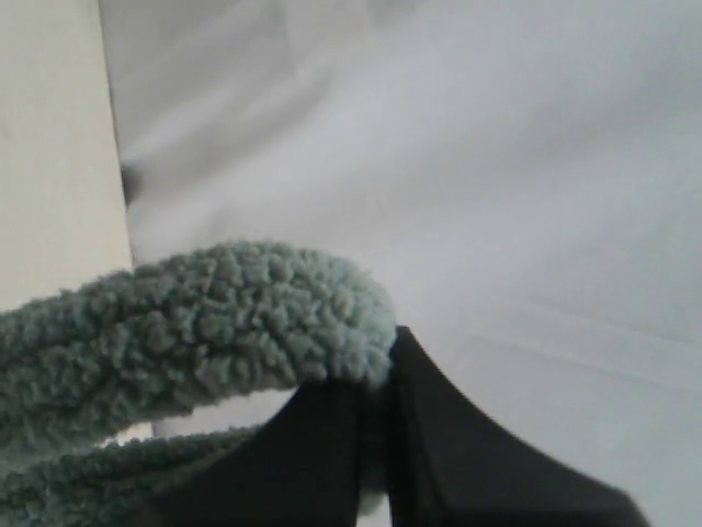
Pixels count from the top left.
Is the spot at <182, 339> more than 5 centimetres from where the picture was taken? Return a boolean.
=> true
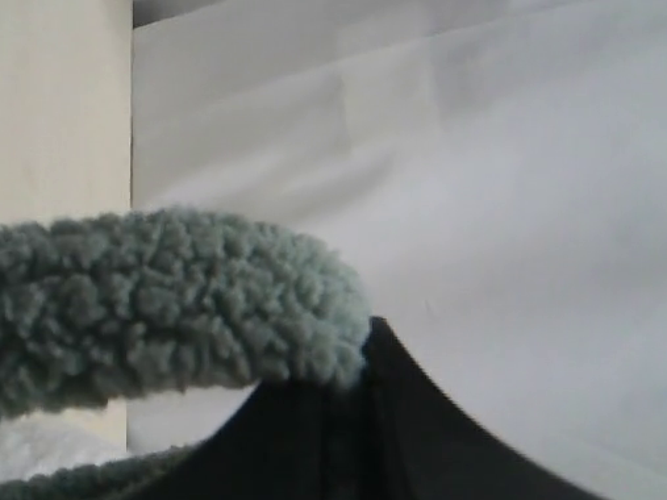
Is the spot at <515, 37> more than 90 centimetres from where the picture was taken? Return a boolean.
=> false
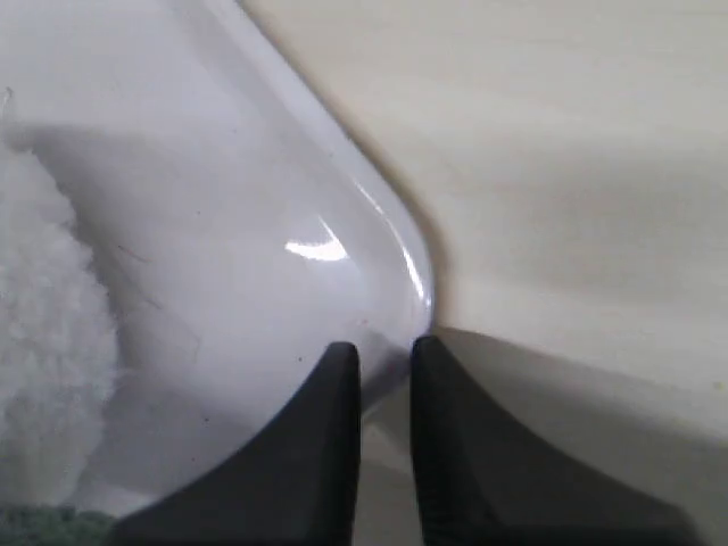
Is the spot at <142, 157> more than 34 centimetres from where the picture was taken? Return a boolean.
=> false
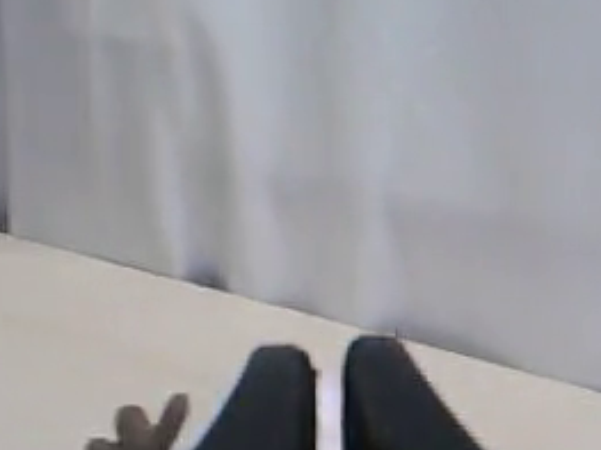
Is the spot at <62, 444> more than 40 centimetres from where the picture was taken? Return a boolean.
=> true
